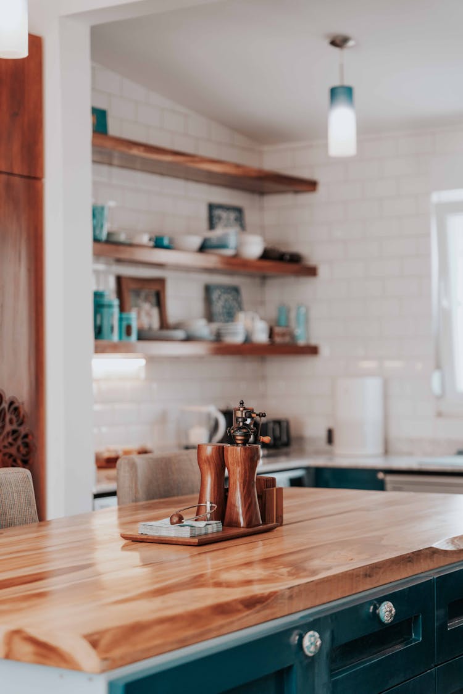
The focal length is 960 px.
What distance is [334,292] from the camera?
19.1 feet

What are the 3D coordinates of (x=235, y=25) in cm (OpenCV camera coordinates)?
(2, -137, 411)

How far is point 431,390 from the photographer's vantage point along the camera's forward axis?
5.51 metres

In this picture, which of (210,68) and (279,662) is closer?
(279,662)

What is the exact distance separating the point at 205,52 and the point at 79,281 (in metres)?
1.43

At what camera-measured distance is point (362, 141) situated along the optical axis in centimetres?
574

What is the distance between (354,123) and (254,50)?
0.74 metres

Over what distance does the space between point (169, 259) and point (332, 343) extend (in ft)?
4.69

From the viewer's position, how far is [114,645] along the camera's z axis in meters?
1.32

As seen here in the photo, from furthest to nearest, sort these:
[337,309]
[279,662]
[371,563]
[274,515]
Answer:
[337,309] → [274,515] → [371,563] → [279,662]

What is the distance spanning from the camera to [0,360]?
3543 mm

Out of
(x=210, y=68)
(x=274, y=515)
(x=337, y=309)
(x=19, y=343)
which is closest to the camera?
(x=274, y=515)

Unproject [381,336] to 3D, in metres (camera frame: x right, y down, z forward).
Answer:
(0.89, -0.06, 5.67)

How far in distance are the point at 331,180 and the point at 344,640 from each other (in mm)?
4375

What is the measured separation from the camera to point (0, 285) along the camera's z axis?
3545 millimetres

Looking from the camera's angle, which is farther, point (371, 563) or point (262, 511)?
point (262, 511)

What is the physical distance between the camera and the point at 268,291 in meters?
6.08

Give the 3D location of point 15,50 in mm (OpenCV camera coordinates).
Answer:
(-483, -661, 2150)

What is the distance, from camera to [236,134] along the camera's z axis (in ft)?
19.2

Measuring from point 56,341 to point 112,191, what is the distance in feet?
4.86

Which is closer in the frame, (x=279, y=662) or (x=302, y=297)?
(x=279, y=662)

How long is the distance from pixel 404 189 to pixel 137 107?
162 centimetres

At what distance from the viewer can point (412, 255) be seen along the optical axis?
5.57 m
